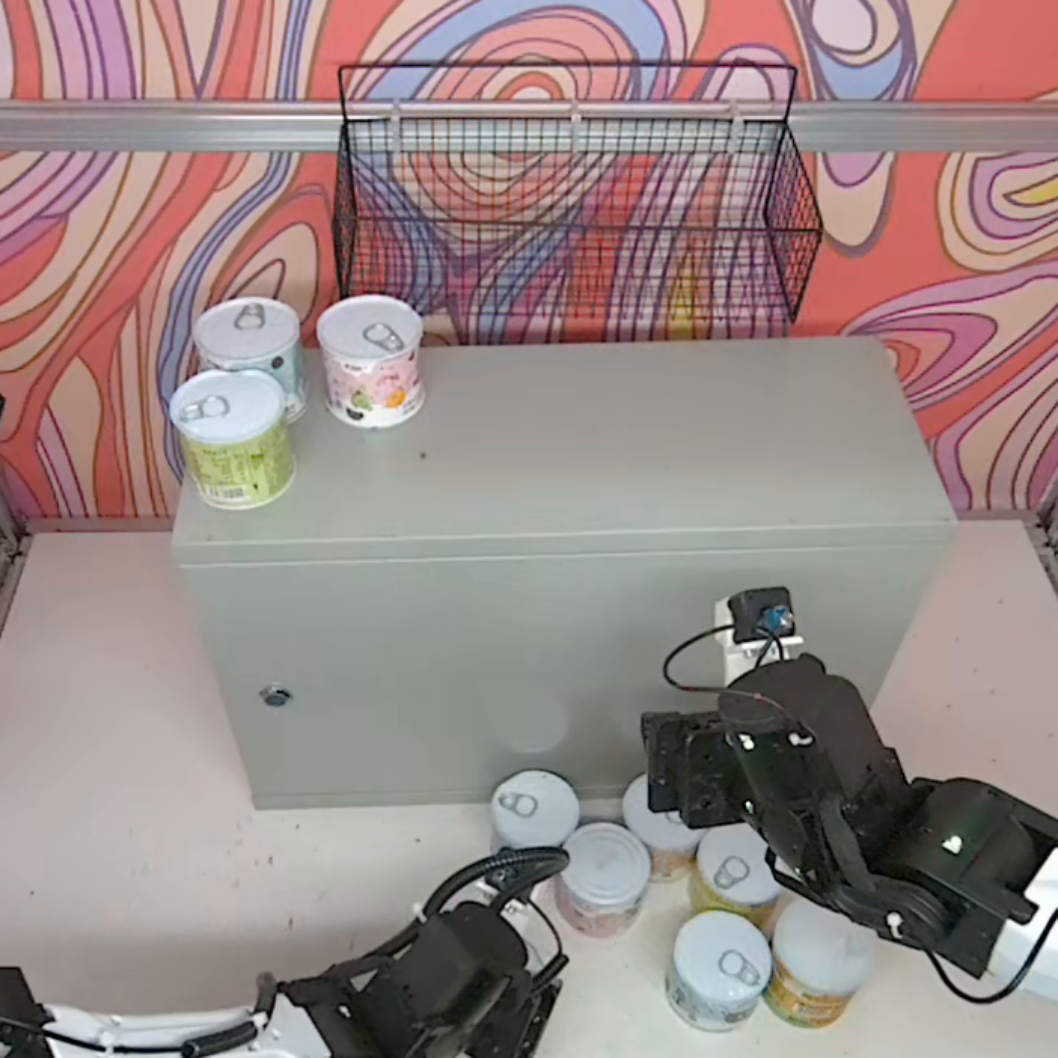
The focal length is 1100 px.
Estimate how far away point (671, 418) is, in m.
0.816
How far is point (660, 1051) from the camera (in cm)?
87.4
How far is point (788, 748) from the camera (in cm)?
55.0
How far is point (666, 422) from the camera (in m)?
0.813
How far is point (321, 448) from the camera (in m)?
0.837
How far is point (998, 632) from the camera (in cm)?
115.9
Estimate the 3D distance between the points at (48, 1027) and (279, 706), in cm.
40.9
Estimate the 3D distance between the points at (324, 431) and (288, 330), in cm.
8.0
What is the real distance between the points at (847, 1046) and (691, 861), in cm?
18.6
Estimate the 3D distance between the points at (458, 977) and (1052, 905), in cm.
32.3
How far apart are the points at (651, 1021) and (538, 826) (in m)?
0.178
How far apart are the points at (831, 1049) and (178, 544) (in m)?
0.632
